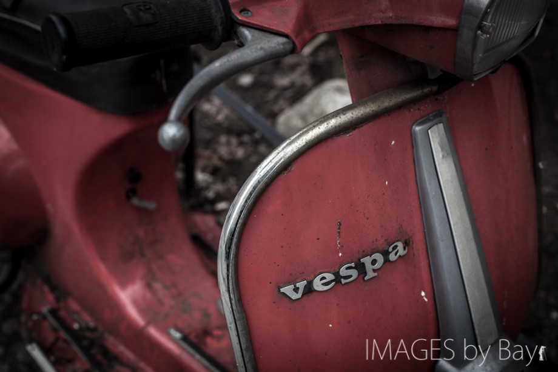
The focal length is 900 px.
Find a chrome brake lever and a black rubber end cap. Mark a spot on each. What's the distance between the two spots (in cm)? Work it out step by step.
Chrome brake lever: pixel (217, 75), depth: about 83.0 cm
Black rubber end cap: pixel (57, 41), depth: about 77.3 cm
Difference in the image plane: about 13.6 cm
Depth difference = 83.0 - 77.3 = 5.7 cm
Total distance = sqrt(difference in the image plane^2 + depth difference^2) = sqrt(13.6^2 + 5.7^2) = 14.7 cm
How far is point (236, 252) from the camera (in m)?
0.826
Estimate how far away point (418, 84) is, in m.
0.872
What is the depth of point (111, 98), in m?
1.071
